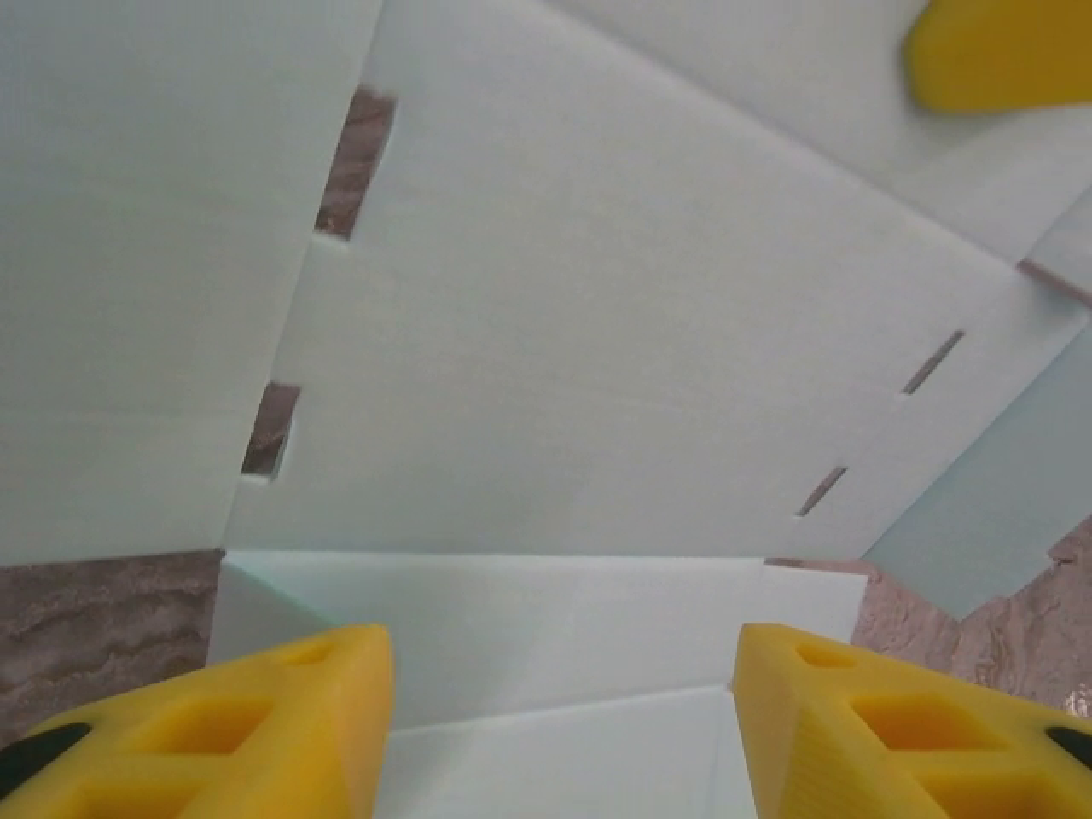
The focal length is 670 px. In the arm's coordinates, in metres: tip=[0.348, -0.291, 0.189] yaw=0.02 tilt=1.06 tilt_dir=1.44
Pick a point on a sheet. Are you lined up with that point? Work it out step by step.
Sheet: at (649, 342)
Where the gripper would land if it went straight down: (483, 737)
Error right in the picture ~ 0.014 m
Error up in the picture ~ 0.056 m
Picture right, in the arm's axes = (cos(yaw), sin(yaw)) = (cos(0.02), sin(0.02)) = (1.000, 0.020)
Picture up, in the arm's axes = (-sin(yaw), cos(yaw)) = (-0.020, 1.000)
Move = error right * picture right + error up * picture up = 0.014 * (1.000, 0.020) + 0.056 * (-0.020, 1.000) = (0.013, 0.056) m
Target = tip + move = (0.348, -0.291) + (0.013, 0.056) = (0.361, -0.235) m
Length of the move = sqrt(0.013**2 + 0.056**2) = 0.057 m
Lined up (within 0.02 m)? 0.057 >= 0.02, so no
